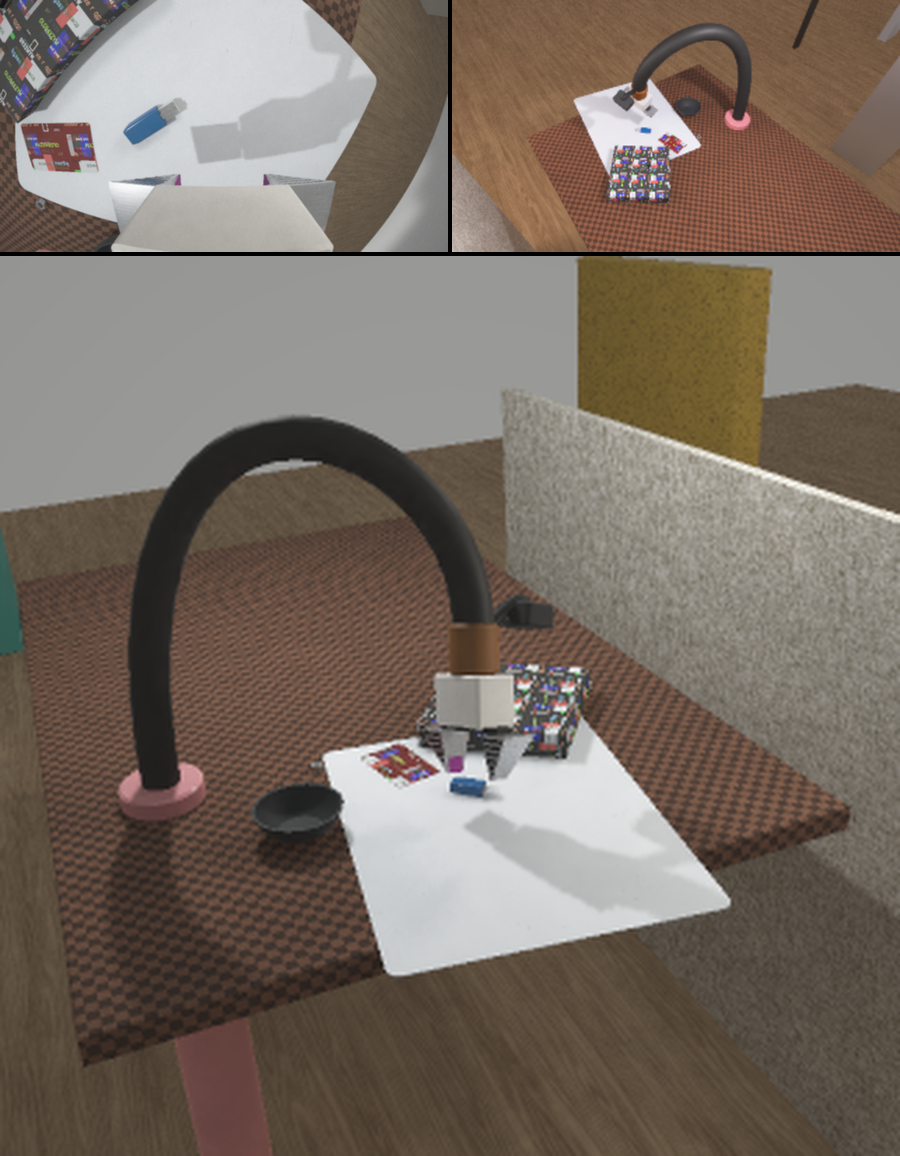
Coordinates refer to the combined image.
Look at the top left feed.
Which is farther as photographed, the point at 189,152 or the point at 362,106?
the point at 362,106

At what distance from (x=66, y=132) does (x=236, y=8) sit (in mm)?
191

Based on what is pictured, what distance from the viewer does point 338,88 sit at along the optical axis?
0.712 ft

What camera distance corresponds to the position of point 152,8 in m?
0.135

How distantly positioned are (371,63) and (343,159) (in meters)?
0.789

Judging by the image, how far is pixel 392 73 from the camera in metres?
1.267

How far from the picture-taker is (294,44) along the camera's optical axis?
7.11 inches

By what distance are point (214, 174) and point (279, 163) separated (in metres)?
0.079

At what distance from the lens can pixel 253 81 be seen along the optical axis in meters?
0.183

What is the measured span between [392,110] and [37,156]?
2.229 meters

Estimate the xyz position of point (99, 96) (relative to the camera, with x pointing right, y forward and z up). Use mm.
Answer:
(-106, 149, 25)

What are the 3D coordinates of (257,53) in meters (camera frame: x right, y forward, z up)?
(0.030, 0.174, 0.066)

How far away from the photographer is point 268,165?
0.752ft

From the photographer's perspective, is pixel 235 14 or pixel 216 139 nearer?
pixel 235 14

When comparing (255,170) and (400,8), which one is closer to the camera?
(255,170)

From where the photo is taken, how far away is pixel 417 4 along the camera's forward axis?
1.094 m

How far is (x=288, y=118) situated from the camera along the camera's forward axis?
0.212m

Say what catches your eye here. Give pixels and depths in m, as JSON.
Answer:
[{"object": "plug", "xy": [150, 122], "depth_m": 0.158}, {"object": "card", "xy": [60, 147], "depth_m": 0.151}, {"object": "nut", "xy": [40, 203], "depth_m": 0.157}]
